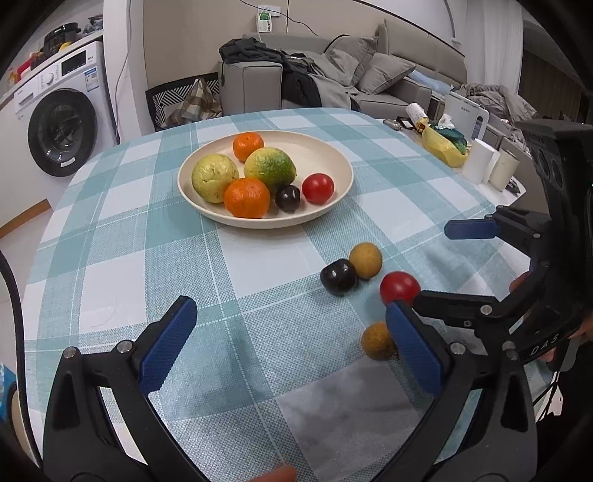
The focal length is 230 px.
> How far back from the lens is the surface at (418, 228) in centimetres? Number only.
22.3
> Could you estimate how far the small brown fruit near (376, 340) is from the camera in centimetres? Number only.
12.0
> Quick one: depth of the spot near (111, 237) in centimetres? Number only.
19.1
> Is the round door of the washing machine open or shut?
It is shut.
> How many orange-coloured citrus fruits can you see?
Two.
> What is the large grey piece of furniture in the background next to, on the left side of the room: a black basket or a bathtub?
The grey sofa is next to a black basket.
